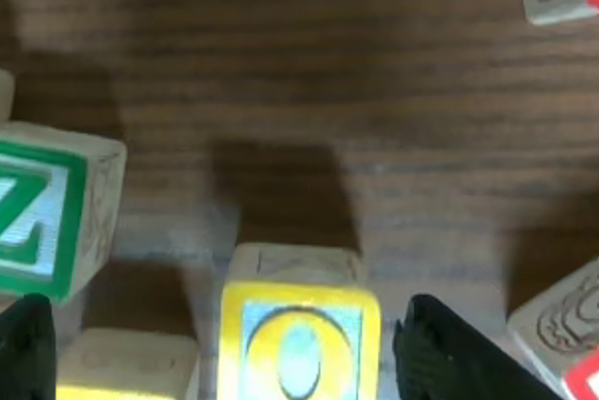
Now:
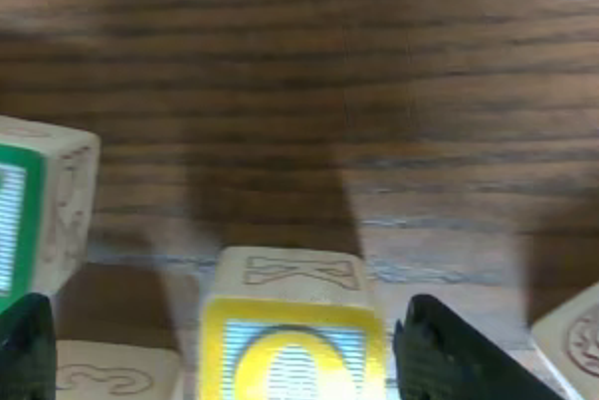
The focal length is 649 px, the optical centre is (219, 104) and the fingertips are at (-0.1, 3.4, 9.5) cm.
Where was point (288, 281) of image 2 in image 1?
[296, 270]
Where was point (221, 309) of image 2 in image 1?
[238, 292]
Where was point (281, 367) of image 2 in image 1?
[289, 343]
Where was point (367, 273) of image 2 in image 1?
[364, 267]
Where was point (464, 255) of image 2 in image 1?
[451, 252]
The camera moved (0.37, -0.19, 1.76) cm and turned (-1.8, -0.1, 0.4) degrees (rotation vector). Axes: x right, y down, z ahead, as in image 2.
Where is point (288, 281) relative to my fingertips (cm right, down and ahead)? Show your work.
In image 1: (296, 270)
Lens distortion: small
Without the rotation = (296, 270) rotated by (1.8, 0.1, -0.4) degrees = (298, 248)
Parallax in y = 248 − 281 = -33 px
Pixels from centre = 248 − 104 = 144 px
Depth = (focal length × move down − pixels from centre × move ahead) / parallax = (649 × (-0.19) − 144 × 1.76) / (-33) = (-123.31 − 253.44) / (-33) = -376.75 / (-33) = 11.4 cm
Right of the camera = (x − centre x) × depth / focal length = (288 − 219) × 11.4 / 649 = 1.2 cm
Down from the camera = (y − centre y) × depth / focal length = (281 − 104) × 11.4 / 649 = 3.1 cm
From the fingertips = (right, down, depth) − fingertips = (1.2, 3.1, 11.4) − (-0.1, 3.4, 9.5) = (1.3, -0.3, 1.9) cm
Between the fingers? no
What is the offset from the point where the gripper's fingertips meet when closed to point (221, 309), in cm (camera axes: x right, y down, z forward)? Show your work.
In image 1: (238, 292)
Lens distortion: small
Without the rotation = (238, 292) rotated by (1.8, 0.1, -0.4) degrees = (240, 270)
Parallax in y = 270 − 309 = -39 px
Pixels from centre = 270 − 104 = 166 px
Depth = (focal length × move down − pixels from centre × move ahead) / parallax = (649 × (-0.19) − 166 × 1.76) / (-39) = (-123.31 − 292.16) / (-39) = -415.47 / (-39) = 10.7 cm
Right of the camera = (x − centre x) × depth / focal length = (221 − 219) × 10.7 / 649 = 0.0 cm
Down from the camera = (y − centre y) × depth / focal length = (309 − 104) × 10.7 / 649 = 3.4 cm
From the fingertips = (right, down, depth) − fingertips = (0.0, 3.4, 10.7) − (-0.1, 3.4, 9.5) = (0.1, 0.0, 1.2) cm
Between the fingers? maybe
